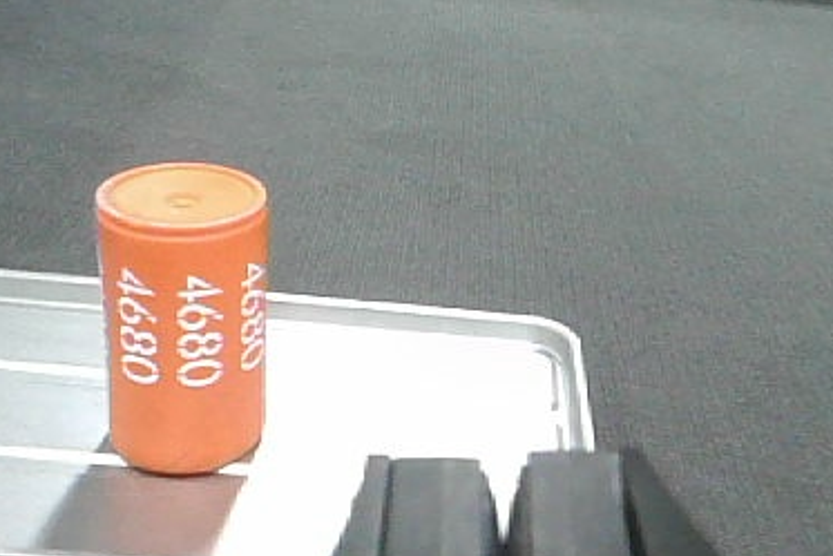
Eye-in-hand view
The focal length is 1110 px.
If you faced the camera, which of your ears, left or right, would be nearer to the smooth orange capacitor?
right
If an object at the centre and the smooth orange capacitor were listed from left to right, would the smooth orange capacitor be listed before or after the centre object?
before
